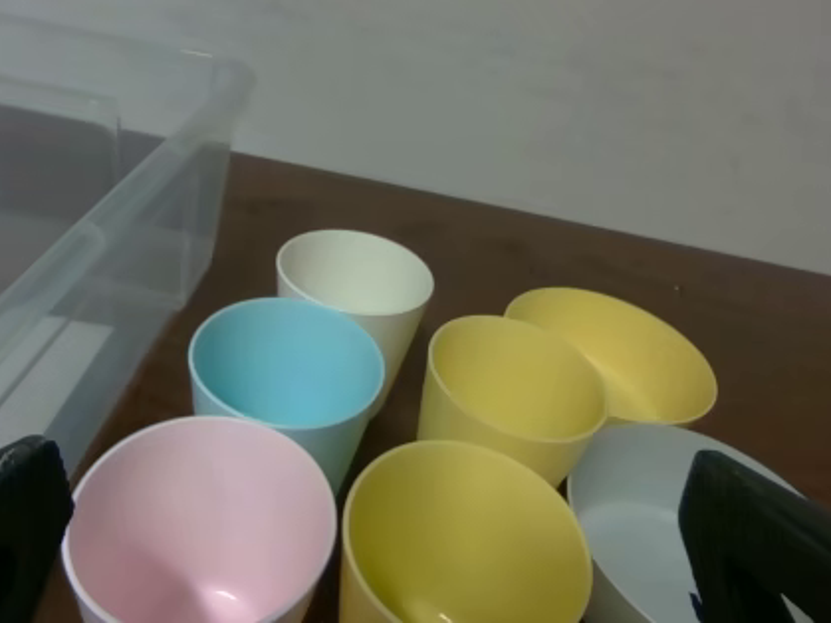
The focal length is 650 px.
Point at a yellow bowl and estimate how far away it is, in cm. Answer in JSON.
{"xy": [514, 387], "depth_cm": 31.1}
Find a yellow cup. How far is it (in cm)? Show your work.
Pixel: (655, 368)
Endpoints: (557, 288), (691, 420)
Span in pixels = √((691 - 557)² + (420 - 288)²) = 188 px
Real span ≈ 10.7 cm
Depth = focal length × real span / span in pixels = 650 × 10.7 / 188 = 37.0 cm
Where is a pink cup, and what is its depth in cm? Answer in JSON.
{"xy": [201, 530], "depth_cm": 23.6}
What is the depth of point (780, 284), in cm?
57.5
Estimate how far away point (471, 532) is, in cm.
23.6
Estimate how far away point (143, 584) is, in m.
0.231
